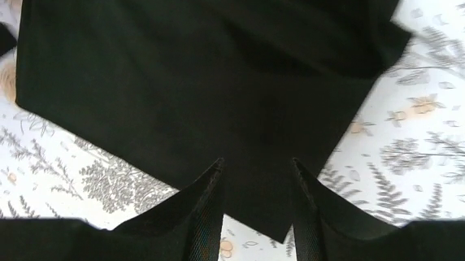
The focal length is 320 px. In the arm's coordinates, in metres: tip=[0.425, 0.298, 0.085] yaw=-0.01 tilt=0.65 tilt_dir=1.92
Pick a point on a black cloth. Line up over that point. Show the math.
Black cloth: pixel (183, 46)
Spot straight below the gripper: (285, 126)
Offset right in the picture ≈ -0.069 m
Offset up in the picture ≈ 0.051 m
Picture right, in the arm's axes = (cos(yaw), sin(yaw)) = (cos(-0.01), sin(-0.01)) = (1.000, -0.010)
Picture up, in the arm's axes = (-sin(yaw), cos(yaw)) = (0.010, 1.000)
Move = offset right × picture right + offset up × picture up = -0.069 × (1.000, -0.010) + 0.051 × (0.010, 1.000) = (-0.068, 0.052) m
Goal = tip + move = (0.425, 0.298) + (-0.068, 0.052) = (0.357, 0.350) m
Length of the move = √((-0.068)² + 0.052²) = 0.086 m
Lined up already (within 0.02 m)? 0.086 ≥ 0.02, so no
